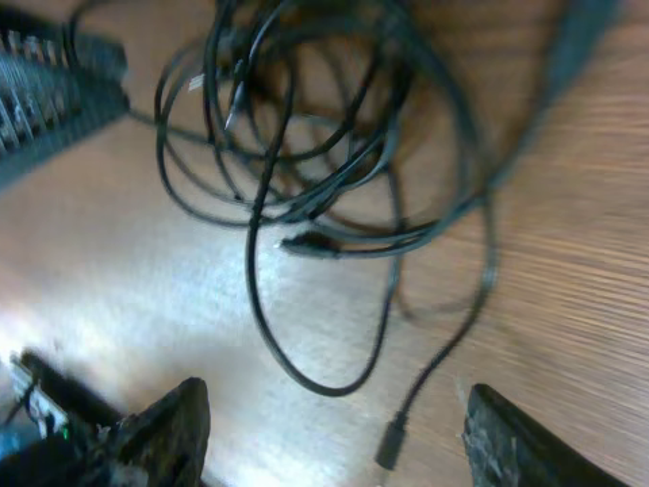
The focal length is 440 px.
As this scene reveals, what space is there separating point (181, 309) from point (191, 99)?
0.481 ft

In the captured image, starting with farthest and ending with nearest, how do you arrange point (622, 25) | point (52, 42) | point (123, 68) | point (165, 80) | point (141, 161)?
point (141, 161) → point (165, 80) → point (123, 68) → point (52, 42) → point (622, 25)

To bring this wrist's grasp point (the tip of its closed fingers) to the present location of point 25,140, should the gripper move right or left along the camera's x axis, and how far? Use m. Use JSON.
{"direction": "left", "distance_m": 0.110}

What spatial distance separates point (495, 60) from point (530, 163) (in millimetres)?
39

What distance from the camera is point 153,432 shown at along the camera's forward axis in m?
0.070

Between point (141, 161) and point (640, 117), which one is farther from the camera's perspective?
point (141, 161)

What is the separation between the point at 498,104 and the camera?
15.8 centimetres

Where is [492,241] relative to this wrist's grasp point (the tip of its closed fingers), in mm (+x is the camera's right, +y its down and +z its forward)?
(63, -35, 75)

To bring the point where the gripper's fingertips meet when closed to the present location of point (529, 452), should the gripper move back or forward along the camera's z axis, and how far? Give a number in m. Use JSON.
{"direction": "back", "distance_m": 0.031}

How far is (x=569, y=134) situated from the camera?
0.476 ft

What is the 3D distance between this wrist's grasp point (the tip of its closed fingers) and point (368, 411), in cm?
14.6

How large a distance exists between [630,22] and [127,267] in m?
0.351

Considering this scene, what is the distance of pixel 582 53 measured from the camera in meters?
0.138

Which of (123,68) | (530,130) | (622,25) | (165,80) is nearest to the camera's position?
(622,25)

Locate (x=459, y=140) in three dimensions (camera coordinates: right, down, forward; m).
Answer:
(0.053, -0.040, 0.169)

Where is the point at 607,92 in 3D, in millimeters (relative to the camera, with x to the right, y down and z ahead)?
(91, -48, 136)

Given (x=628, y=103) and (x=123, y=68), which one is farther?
(x=123, y=68)

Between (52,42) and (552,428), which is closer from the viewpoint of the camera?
(552,428)

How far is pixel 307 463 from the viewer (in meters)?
0.270

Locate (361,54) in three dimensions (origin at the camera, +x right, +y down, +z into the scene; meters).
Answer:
(0.016, -0.081, 0.188)

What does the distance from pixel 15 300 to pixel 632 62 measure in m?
0.657

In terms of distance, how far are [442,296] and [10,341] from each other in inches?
25.50

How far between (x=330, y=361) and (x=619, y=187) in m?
0.159

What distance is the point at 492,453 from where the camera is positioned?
0.077 metres

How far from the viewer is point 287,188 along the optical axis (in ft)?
0.760

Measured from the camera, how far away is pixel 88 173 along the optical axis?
0.366 meters

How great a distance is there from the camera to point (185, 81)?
26.5 centimetres
